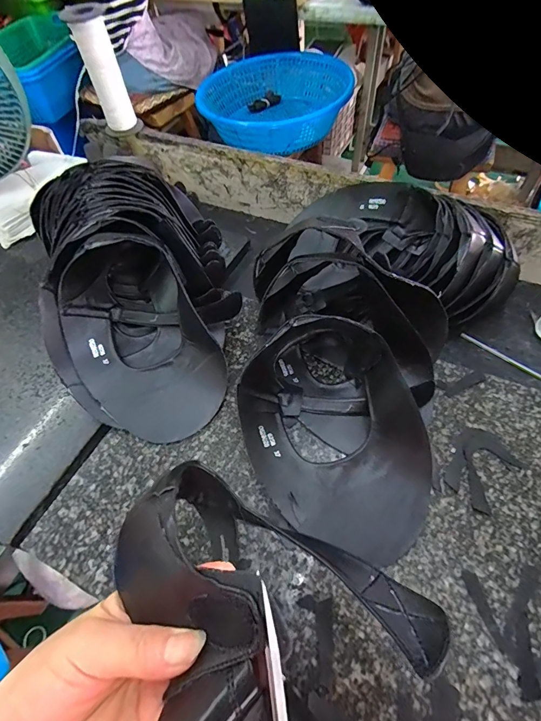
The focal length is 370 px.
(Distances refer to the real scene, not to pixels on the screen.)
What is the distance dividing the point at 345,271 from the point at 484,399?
0.23 meters

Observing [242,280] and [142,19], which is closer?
[242,280]

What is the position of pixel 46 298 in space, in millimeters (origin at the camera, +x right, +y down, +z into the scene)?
(-240, -67, 398)

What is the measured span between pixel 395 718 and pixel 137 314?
1.374 feet

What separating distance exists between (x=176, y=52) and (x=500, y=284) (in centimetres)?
160.9

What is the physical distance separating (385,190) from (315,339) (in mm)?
226

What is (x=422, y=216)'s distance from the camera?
468 mm

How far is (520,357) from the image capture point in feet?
1.44

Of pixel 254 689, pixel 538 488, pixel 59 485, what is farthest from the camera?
pixel 59 485

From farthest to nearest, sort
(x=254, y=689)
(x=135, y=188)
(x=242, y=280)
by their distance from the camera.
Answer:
(x=242, y=280) → (x=135, y=188) → (x=254, y=689)

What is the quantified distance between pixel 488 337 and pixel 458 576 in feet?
0.92

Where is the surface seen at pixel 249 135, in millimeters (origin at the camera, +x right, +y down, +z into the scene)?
(-69, -744, 1224)

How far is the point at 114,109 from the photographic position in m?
0.57

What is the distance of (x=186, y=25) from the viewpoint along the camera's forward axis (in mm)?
1538

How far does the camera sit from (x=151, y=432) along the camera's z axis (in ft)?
1.28

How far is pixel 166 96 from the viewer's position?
145.7 cm

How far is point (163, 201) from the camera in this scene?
43.8 cm

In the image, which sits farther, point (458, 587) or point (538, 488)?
point (538, 488)

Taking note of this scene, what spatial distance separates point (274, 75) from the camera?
1.50m

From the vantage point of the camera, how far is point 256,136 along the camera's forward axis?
1229 millimetres

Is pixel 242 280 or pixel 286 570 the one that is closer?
pixel 286 570

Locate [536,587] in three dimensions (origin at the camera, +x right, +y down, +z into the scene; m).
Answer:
(0.210, 0.179, 0.293)

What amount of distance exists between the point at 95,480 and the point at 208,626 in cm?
24.3
